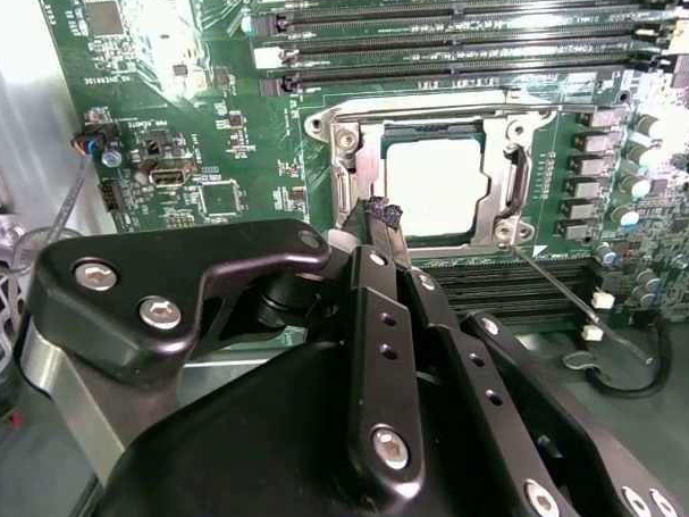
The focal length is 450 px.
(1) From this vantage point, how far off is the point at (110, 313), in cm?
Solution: It's about 6.7 centimetres away.
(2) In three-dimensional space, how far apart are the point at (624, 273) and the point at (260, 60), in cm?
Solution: That's roughly 20.1 centimetres.
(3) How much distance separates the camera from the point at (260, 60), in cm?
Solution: That's 15.4 centimetres.
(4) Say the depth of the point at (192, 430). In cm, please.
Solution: I'd say 6.1 centimetres.
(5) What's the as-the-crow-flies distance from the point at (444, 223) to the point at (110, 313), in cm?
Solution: Best guess: 15.6 centimetres.
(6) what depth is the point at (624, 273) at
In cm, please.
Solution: Roughly 22.7 centimetres.
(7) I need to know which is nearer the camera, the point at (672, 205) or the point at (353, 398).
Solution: Going with the point at (353, 398).
